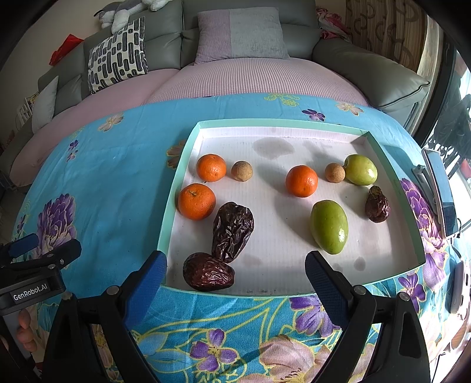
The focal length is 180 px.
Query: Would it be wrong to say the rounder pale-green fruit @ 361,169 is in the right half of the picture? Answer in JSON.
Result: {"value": "no"}
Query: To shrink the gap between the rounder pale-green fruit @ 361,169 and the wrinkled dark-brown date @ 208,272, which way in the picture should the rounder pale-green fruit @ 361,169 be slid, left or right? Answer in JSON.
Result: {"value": "left"}
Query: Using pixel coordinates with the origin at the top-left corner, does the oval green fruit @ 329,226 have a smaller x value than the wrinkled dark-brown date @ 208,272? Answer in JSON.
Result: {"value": "no"}
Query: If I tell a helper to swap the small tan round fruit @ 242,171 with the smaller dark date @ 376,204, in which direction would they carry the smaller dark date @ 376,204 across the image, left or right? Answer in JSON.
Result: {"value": "left"}
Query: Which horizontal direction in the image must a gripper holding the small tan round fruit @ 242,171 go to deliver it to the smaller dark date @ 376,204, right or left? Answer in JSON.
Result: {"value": "right"}
